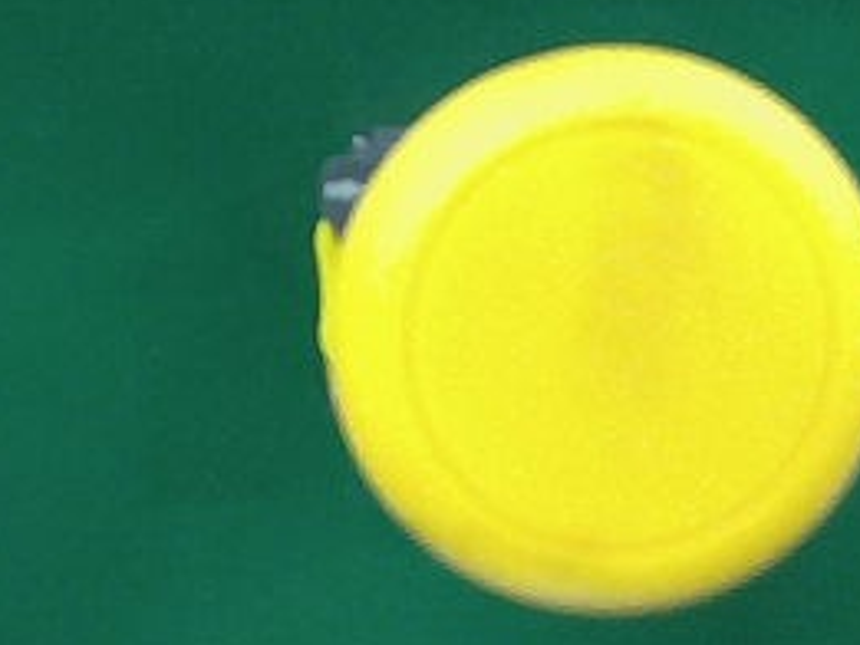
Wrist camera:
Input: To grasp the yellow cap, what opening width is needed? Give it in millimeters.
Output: 52 mm.
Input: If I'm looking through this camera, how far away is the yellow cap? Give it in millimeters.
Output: 135 mm.
